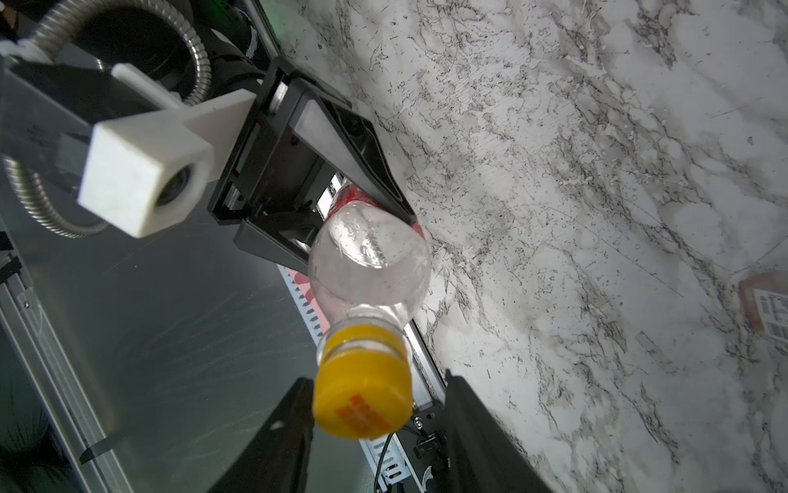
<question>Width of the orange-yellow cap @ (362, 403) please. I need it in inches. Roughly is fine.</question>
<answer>1 in.</answer>
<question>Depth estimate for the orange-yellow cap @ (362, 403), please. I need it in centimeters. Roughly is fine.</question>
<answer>8 cm.</answer>
